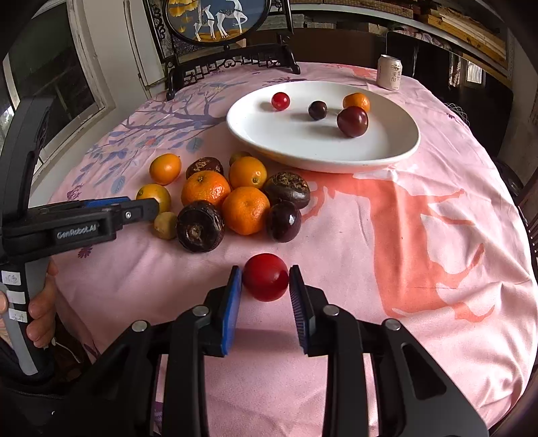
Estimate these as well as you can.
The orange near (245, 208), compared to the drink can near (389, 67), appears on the left side in the image.
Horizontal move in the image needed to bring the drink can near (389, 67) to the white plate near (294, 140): left.
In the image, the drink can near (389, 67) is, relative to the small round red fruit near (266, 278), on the right.
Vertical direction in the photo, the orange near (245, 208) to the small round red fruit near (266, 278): down.
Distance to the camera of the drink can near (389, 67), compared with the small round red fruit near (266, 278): farther.
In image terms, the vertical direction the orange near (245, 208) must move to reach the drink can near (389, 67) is up.
